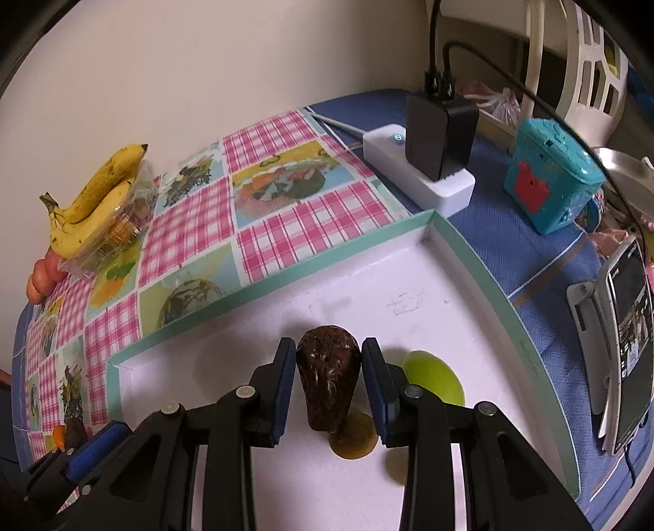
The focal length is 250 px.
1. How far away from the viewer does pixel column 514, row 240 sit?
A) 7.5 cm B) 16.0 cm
B
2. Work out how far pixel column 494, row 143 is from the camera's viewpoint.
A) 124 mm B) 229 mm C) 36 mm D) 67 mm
B
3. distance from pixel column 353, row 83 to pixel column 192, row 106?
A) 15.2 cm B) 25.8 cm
B
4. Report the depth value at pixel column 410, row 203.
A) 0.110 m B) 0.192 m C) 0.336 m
B
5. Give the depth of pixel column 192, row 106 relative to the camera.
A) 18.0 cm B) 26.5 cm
B
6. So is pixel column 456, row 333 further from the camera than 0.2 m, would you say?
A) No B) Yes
A
